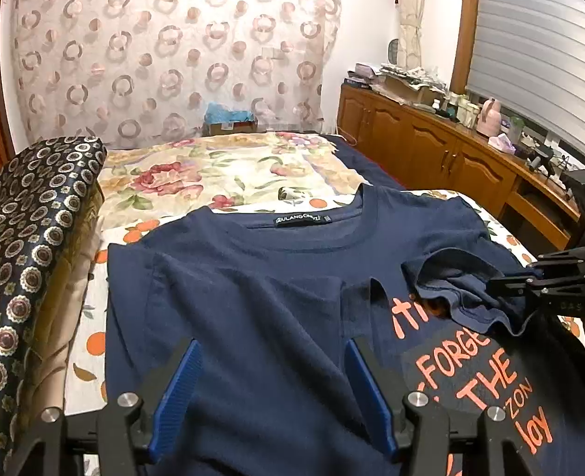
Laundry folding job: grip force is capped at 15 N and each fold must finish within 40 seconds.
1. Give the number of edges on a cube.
12 edges
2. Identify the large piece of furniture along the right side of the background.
It is a brown wooden cabinet with various items on top.
3. From the camera, how far is the point at x=478, y=120? Round it.
about 1.3 m
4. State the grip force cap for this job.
15 N
5. distance camera the bed near x=221, y=179
Round it.
about 1.0 m
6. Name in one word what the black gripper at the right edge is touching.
Fabric
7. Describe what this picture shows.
A navy shirt with orange lettering is spread on a floral-covered bed, with blue gripper fingers in the foreground and a wooden cabinet behind.
